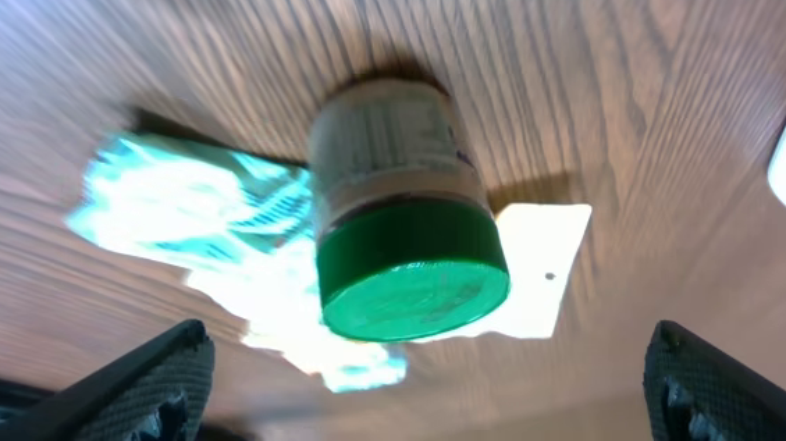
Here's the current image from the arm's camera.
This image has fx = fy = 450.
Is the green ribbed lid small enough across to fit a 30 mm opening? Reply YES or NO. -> NO.
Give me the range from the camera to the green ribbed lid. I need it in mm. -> 131
